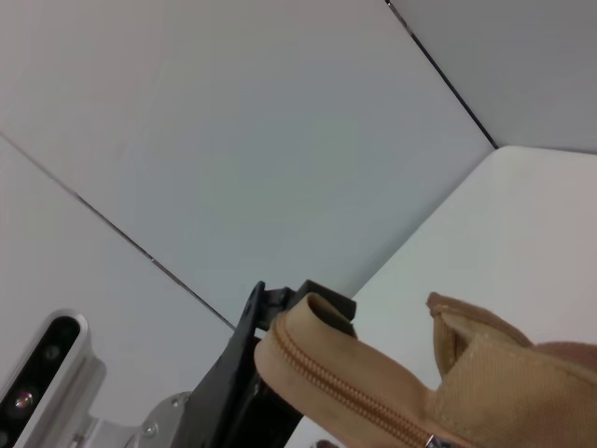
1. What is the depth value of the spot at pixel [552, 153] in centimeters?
about 65 cm
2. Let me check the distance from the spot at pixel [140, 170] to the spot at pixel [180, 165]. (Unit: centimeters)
about 5 cm
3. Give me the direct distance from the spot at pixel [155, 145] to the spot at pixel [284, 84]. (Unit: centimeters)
about 17 cm
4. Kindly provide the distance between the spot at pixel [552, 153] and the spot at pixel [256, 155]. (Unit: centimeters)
about 34 cm
